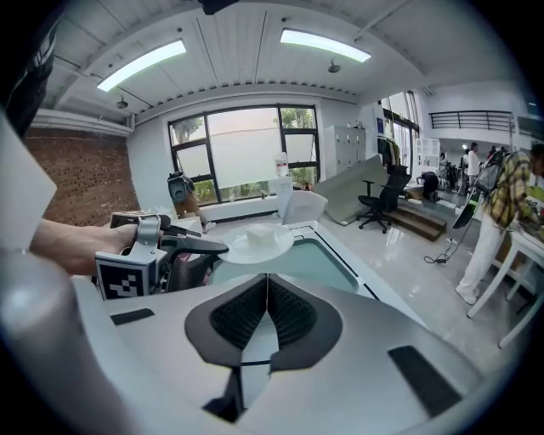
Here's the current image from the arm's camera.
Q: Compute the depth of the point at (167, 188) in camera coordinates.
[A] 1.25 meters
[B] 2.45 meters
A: [B]
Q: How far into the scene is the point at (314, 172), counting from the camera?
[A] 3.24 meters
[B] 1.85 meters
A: [A]
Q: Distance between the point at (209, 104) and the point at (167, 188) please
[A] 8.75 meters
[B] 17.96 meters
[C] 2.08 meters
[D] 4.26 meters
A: [C]
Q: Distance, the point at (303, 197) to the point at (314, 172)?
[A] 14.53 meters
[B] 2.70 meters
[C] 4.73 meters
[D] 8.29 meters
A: [B]
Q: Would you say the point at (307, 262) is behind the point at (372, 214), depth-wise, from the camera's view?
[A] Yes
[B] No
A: [B]
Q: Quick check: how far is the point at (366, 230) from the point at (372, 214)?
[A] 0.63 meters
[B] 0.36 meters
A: [A]
